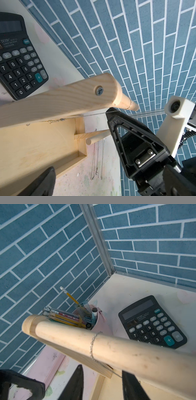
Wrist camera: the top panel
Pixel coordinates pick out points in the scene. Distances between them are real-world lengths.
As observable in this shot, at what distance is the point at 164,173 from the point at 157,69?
1.789ft

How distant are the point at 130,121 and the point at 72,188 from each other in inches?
13.73

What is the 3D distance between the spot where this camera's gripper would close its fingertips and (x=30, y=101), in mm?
90

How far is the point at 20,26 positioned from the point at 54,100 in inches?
10.97

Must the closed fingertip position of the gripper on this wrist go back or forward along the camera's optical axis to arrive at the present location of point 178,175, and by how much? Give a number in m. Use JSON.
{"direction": "back", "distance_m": 0.024}

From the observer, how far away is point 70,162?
1.188 feet

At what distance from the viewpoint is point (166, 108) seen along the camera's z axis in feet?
0.556

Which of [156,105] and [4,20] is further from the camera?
[156,105]

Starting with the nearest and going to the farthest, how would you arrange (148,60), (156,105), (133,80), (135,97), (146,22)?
(146,22), (148,60), (133,80), (135,97), (156,105)

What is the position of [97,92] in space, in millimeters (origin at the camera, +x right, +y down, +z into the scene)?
(0, -3, 81)

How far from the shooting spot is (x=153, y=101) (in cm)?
79.1

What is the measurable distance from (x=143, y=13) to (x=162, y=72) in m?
0.305

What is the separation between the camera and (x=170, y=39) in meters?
0.395

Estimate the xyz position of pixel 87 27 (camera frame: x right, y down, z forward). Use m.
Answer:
(-0.033, -0.214, 0.376)

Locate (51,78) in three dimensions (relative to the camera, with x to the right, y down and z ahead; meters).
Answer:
(-0.146, -0.056, 0.373)

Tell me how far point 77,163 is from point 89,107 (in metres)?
0.330

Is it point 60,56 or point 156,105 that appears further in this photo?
point 156,105

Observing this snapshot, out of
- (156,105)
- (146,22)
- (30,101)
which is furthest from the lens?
(156,105)

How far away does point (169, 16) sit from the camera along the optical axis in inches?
13.13

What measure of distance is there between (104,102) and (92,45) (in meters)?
0.403

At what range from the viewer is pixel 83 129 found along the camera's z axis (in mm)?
412

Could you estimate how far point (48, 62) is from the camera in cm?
37.6

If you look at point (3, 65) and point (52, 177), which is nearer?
point (52, 177)

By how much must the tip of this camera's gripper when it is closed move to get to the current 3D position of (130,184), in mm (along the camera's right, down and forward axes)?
(229, 546, 671)

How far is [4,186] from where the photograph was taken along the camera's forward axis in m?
0.211

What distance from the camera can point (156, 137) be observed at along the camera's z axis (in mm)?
139

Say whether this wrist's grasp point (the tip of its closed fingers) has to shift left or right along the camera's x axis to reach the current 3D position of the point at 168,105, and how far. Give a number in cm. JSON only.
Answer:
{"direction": "right", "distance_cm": 10.4}
